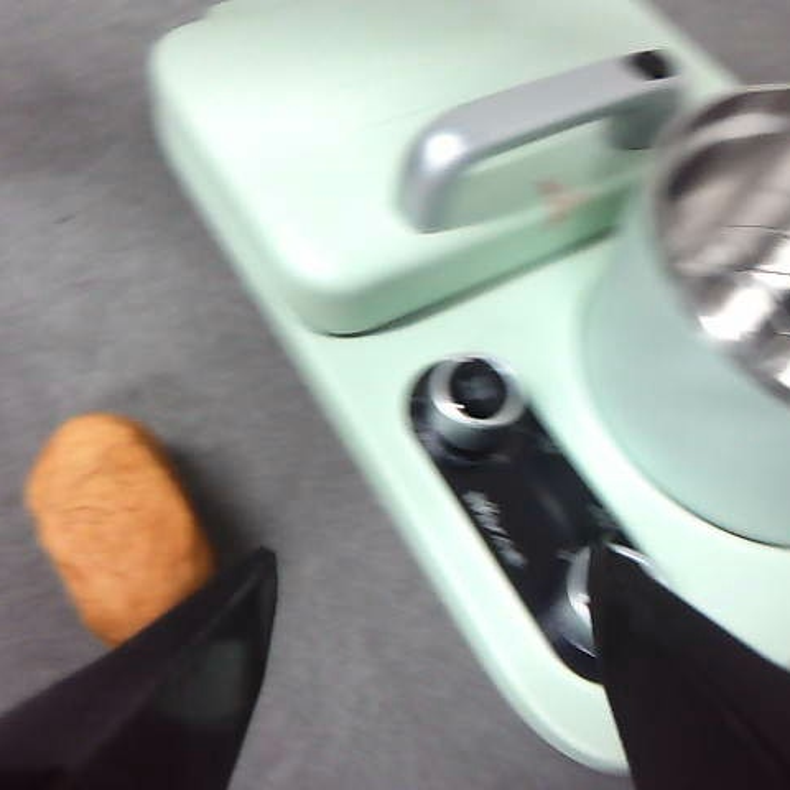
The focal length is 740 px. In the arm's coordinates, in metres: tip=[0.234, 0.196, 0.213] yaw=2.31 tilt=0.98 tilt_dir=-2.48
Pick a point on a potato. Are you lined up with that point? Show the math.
Potato: pixel (114, 519)
Going straight down, the gripper lands at: (367, 758)
Offset right in the picture: about -0.096 m
Offset up in the picture: about 0.067 m
Picture right, in the arm's axes = (cos(yaw), sin(yaw)) = (cos(2.31), sin(2.31)) = (-0.674, 0.739)
Picture up, in the arm's axes = (-sin(yaw), cos(yaw)) = (-0.739, -0.674)
Move = offset right * picture right + offset up * picture up = -0.096 * (-0.674, 0.739) + 0.067 * (-0.739, -0.674) = (0.015, -0.116) m
New position = tip + move = (0.234, 0.196) + (0.015, -0.116) = (0.249, 0.080) m
Length of the move = sqrt(0.015^2 + (-0.116)^2) = 0.117 m
Lined up (within 0.02 m)? 0.117 >= 0.02, so no
